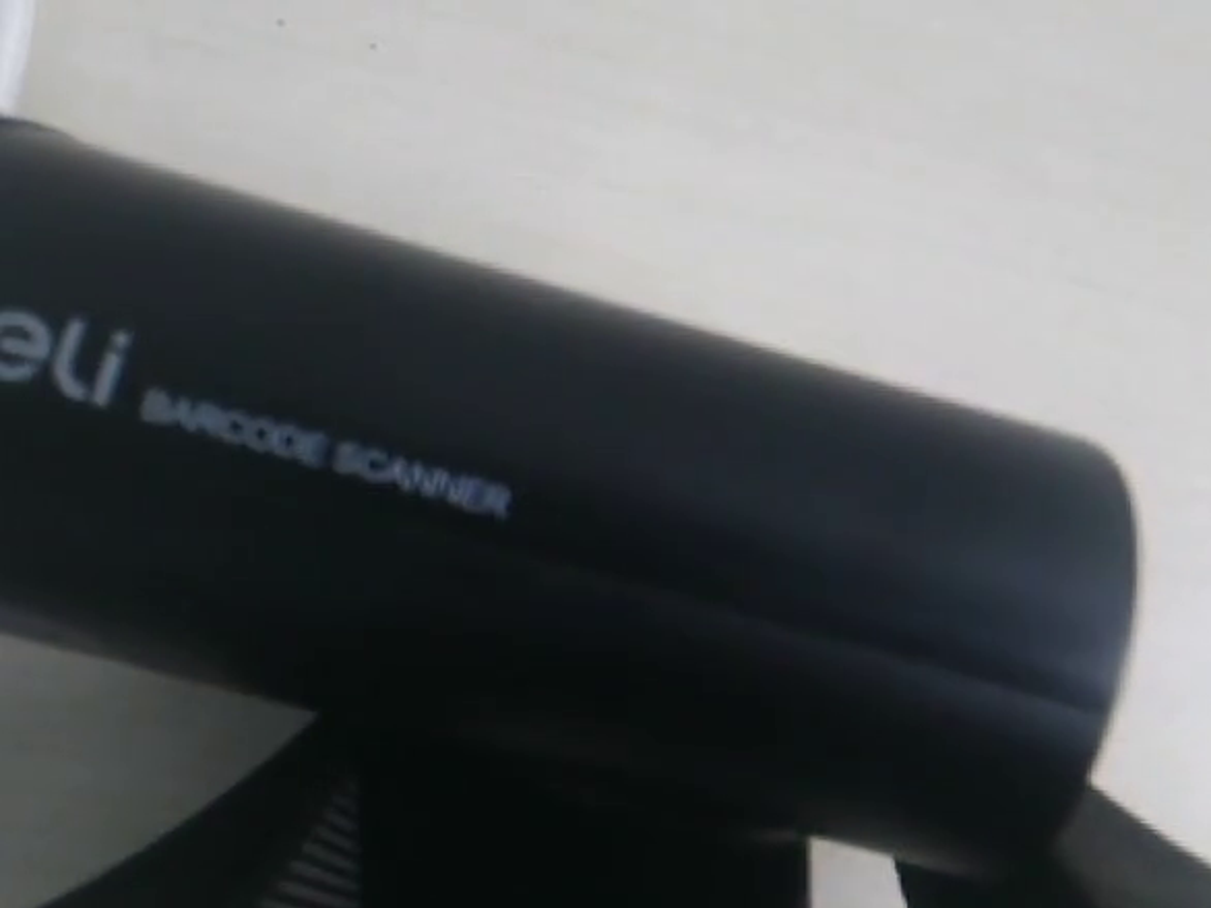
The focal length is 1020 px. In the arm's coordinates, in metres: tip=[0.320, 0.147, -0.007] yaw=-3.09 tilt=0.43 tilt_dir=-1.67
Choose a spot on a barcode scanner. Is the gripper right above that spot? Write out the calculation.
Barcode scanner: pixel (561, 582)
Spot straight below the gripper: (658, 713)
Error right in the image ~ -0.014 m
Error up in the image ~ 0.021 m
Image right, in the arm's axes = (cos(yaw), sin(yaw)) = (cos(-3.09), sin(-3.09)) = (-0.999, -0.052)
Image up, in the arm's axes = (-sin(yaw), cos(yaw)) = (0.052, -0.999)
Move = error right * image right + error up * image up = -0.014 * (-0.999, -0.052) + 0.021 * (0.052, -0.999) = (0.015, -0.020) m
Goal = tip + move = (0.320, 0.147) + (0.015, -0.020) = (0.335, 0.127) m
Length of the move = sqrt(0.015**2 + (-0.020)**2) = 0.025 m
Lined up (within 0.02 m)? 0.025 >= 0.02, so no
